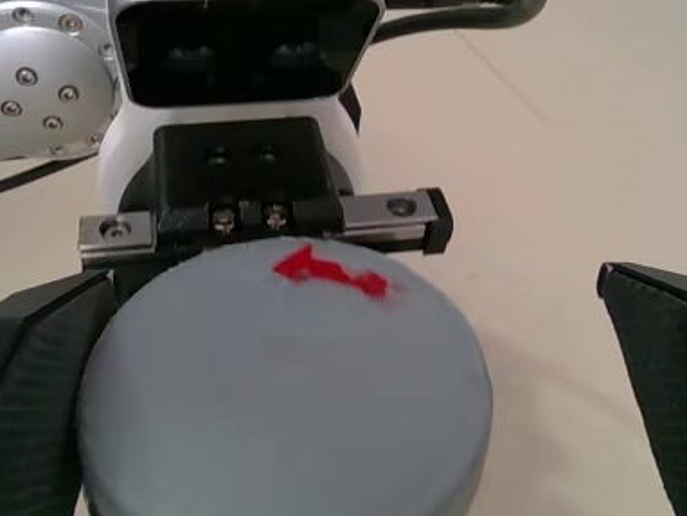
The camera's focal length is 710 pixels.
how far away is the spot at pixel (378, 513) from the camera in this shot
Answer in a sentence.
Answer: From where the picture was taken, the spot at pixel (378, 513) is about 73 mm away.
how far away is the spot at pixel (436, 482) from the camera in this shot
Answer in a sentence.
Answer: From where the picture was taken, the spot at pixel (436, 482) is about 76 mm away.
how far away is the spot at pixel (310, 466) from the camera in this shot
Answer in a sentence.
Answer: From where the picture was taken, the spot at pixel (310, 466) is about 76 mm away.
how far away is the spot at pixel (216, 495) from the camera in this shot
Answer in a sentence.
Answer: From where the picture was taken, the spot at pixel (216, 495) is about 73 mm away.
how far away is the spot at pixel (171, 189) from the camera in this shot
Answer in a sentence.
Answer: From where the picture was taken, the spot at pixel (171, 189) is about 140 mm away.
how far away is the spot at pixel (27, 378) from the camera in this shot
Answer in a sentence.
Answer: From where the picture was taken, the spot at pixel (27, 378) is about 69 mm away.
